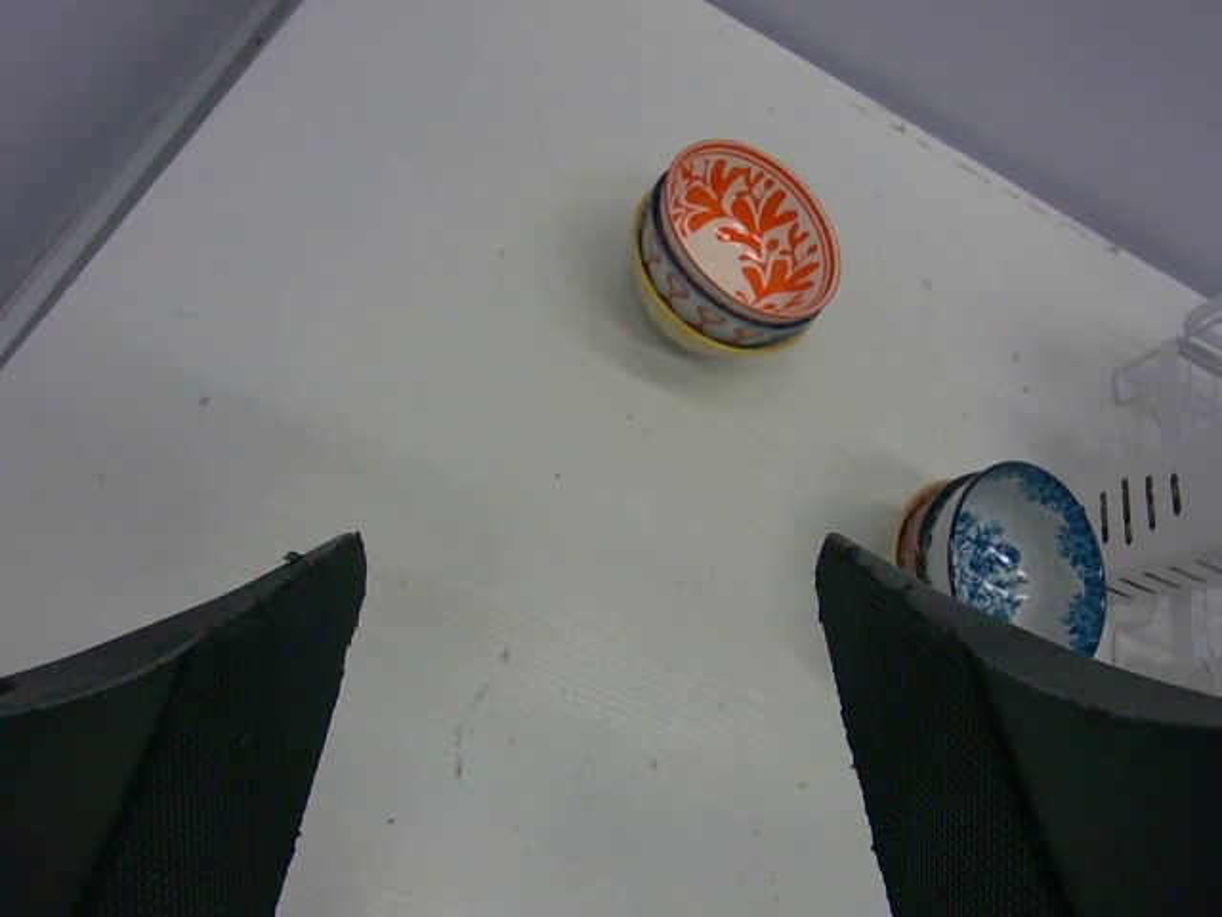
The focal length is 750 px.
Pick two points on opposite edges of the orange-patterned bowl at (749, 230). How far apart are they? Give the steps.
Physical span ≈ 11.4 cm
Edges: (674, 159), (822, 306)
Apparent span = √((822 − 674)² + (306 − 159)²) = 209 px
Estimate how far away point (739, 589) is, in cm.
42.3
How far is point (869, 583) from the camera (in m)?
0.118
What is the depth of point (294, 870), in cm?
30.9
